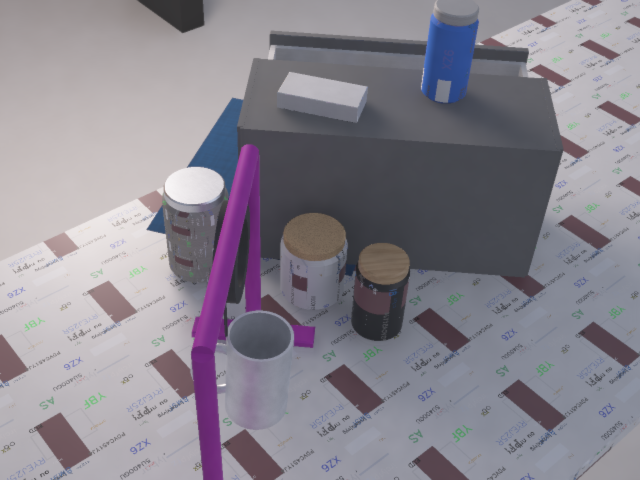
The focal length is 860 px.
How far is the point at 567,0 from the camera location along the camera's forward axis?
12.064ft

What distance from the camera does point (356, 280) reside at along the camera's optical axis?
1091 millimetres

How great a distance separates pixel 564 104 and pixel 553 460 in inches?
30.44

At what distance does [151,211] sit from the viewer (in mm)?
1312

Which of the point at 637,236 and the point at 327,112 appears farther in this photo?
the point at 637,236

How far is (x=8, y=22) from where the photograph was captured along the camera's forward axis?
336.2cm

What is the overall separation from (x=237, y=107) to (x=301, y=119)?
0.436 m

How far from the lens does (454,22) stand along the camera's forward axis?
3.505 ft

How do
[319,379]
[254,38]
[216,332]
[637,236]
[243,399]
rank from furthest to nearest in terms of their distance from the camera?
[254,38]
[637,236]
[319,379]
[243,399]
[216,332]

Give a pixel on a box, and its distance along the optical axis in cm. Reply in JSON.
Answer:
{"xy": [322, 97], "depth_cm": 111.0}

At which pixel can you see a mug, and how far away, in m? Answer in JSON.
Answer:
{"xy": [257, 378], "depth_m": 0.864}

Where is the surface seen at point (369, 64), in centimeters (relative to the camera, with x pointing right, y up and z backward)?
(7.5, 26.6, -130.6)

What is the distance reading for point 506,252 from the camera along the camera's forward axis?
120.7 cm

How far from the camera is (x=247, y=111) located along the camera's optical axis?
1122 millimetres

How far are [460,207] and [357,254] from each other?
16.6 cm

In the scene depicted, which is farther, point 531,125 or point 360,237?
point 360,237

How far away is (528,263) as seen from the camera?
3.997ft

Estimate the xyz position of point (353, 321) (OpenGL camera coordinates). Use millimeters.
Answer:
(44, -108, -1139)

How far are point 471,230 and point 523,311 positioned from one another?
133 millimetres
